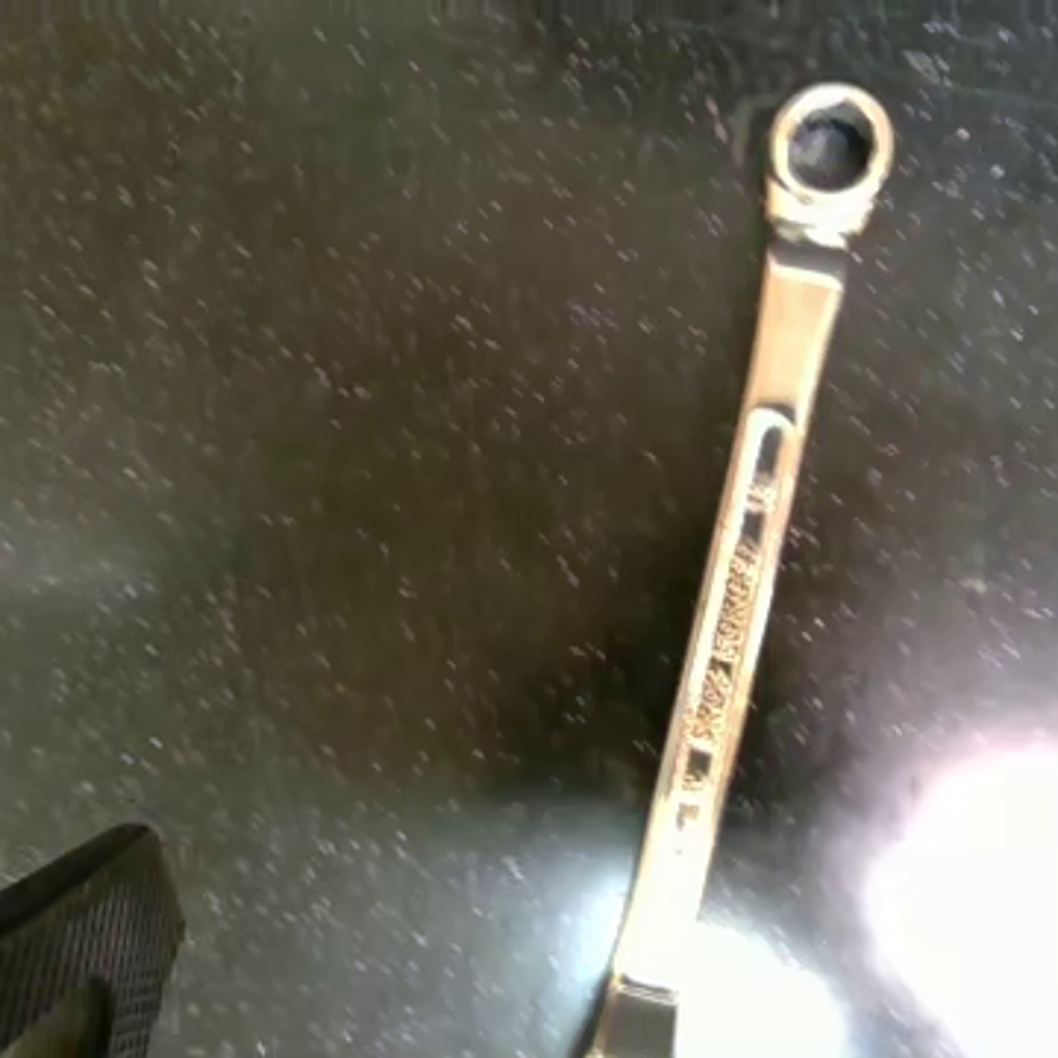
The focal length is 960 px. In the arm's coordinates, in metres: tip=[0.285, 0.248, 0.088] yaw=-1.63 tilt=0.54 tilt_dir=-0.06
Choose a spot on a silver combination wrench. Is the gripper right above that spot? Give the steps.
Silver combination wrench: at (745, 559)
Going straight down, the gripper lands at: (639, 758)
Gap right in the image ≈ 0.019 m
Gap up in the image ≈ 0.037 m
Image right, in the arm's axes = (cos(yaw), sin(yaw)) = (cos(-1.63), sin(-1.63)) = (-0.059, -0.998)
Image up, in the arm's axes = (-sin(yaw), cos(yaw)) = (0.998, -0.059)
Move = gap right × image right + gap up × image up = 0.019 × (-0.059, -0.998) + 0.037 × (0.998, -0.059) = (0.036, -0.021) m
Target = tip + move = (0.285, 0.248) + (0.036, -0.021) = (0.321, 0.227) m
Distance to move = √(0.036² + (-0.021)²) = 0.042 m
Lined up (within 0.02 m)? 0.042 ≥ 0.02, so no
